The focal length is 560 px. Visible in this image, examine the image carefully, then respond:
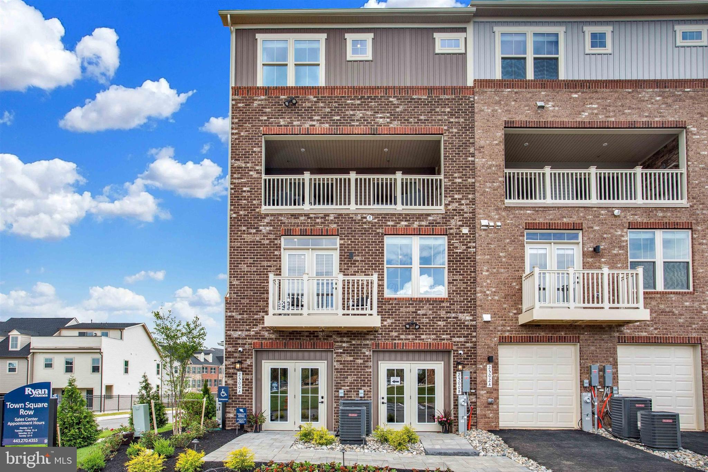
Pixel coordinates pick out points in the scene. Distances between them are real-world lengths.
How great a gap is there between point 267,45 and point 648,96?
1079cm

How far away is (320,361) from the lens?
1477cm

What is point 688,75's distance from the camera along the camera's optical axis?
1566cm

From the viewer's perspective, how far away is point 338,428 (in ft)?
43.1

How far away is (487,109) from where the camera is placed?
1542 centimetres

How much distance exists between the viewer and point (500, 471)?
34.0 ft

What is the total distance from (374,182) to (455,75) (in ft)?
12.3

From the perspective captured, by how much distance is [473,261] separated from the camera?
49.2 feet

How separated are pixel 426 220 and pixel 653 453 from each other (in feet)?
24.6

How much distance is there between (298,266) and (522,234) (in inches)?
243

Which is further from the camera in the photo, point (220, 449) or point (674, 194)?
point (674, 194)

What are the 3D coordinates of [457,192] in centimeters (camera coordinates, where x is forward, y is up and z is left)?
(1527, 119, -283)

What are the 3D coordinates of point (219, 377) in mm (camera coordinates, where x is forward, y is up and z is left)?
(67438, -17110, 16335)

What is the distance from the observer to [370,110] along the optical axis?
612 inches

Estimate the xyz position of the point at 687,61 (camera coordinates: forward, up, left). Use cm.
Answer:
(1572, 493, -942)

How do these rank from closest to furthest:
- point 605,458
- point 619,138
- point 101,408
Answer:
point 605,458 < point 619,138 < point 101,408

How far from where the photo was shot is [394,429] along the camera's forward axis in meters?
13.7

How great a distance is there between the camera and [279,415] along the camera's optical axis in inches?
579

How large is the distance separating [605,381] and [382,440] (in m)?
6.24

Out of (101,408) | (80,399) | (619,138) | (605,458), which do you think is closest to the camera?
(605,458)

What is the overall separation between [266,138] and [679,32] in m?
12.1

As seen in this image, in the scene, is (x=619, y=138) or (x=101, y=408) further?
(x=101, y=408)
